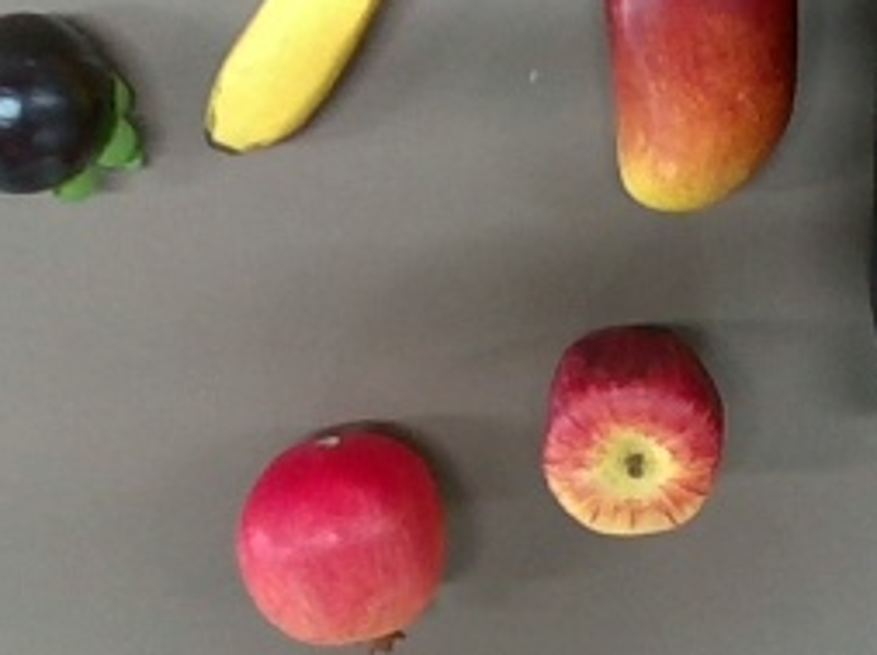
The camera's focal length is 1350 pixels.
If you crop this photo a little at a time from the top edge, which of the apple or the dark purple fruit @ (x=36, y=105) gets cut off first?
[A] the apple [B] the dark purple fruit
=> B
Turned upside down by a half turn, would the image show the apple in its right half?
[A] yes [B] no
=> B
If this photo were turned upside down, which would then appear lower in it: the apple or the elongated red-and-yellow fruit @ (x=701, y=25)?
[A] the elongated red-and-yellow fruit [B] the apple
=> A
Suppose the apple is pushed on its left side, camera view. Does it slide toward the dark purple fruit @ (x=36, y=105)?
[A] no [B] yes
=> A
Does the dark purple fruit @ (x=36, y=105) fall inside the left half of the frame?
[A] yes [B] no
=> A
